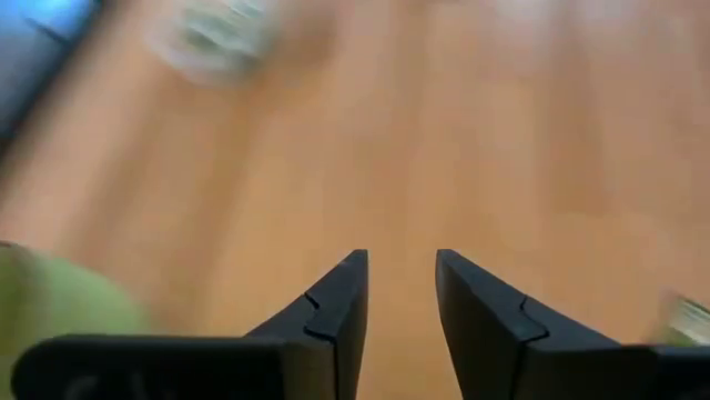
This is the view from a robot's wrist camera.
Q: Where does the green packet located at 686,329 sit, left or right, with respect to the gripper?
A: right
Q: Which vertical way does the arm shift, in its camera's picture, to aim straight at the green packet located at 686,329?
A: down
Q: In this picture, how far from the camera is the green packet located at 686,329? Answer in millimetres. Digits only.
A: 224
